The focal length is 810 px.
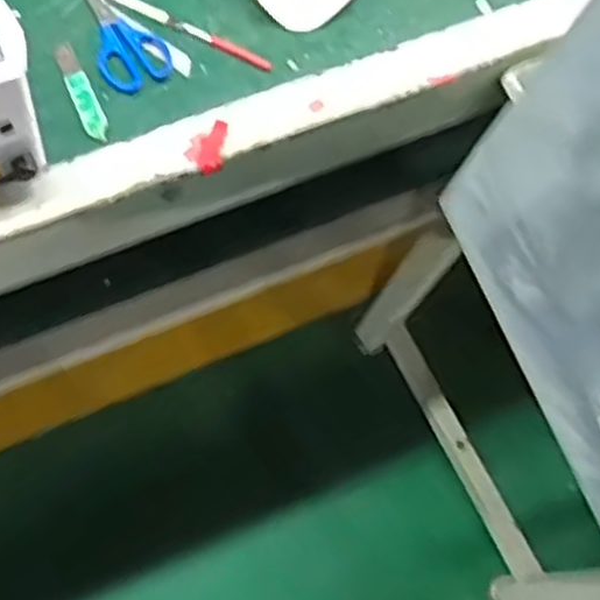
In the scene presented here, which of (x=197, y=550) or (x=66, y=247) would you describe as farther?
(x=197, y=550)

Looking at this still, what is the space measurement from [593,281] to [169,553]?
0.98 m

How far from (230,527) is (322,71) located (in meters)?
0.87

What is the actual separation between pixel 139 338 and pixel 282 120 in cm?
67.9

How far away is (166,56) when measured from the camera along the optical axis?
2.275ft

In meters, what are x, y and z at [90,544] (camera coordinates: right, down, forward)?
(-0.334, 0.383, 1.280)

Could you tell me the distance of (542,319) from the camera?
605mm

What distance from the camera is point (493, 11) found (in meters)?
0.76

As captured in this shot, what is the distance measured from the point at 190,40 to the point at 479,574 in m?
0.98

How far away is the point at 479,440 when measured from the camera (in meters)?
1.24

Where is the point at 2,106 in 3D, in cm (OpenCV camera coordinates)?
(-21.2, -13.8, 54.6)

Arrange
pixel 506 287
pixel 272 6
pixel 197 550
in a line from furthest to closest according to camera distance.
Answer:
pixel 197 550 → pixel 272 6 → pixel 506 287

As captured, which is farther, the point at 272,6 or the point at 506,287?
the point at 272,6

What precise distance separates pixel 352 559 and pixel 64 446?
1.617 feet

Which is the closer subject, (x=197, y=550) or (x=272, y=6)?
(x=272, y=6)

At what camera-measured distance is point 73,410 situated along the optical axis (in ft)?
4.15

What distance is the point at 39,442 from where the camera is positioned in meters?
1.25

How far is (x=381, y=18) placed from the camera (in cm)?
73.8

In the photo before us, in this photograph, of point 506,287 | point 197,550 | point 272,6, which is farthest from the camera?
point 197,550

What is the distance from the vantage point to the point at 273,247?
1.23 metres

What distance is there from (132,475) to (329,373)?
35.7 cm

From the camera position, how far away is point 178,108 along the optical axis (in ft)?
2.25

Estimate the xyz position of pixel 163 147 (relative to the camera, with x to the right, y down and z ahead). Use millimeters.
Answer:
(-114, -127, 659)
